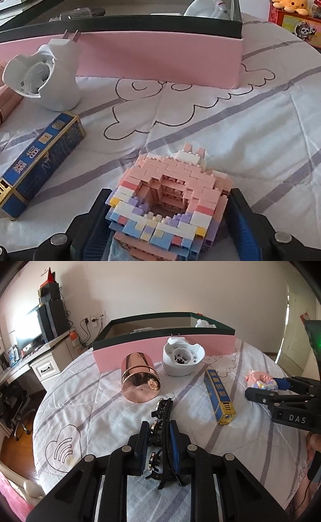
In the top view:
**closest to cam between the box seen at 158,59 and pixel 316,175?**
pixel 316,175

**How far away from the viewer does pixel 86,29 sit in m? Leave out the unit.**
0.176

**please estimate depth for the brick model seen at 169,202
I need it in m. Leave out the unit.**
0.109

**Is pixel 249,256 or is pixel 54,223 the farther one from the camera?**
pixel 54,223

**dist the brick model seen at 169,202 to the box seen at 158,59 in m? Leave out the unit.**
0.116

**What's the spatial distance between pixel 75,206 and pixel 31,247 in m? Leave out the unit.**
0.035

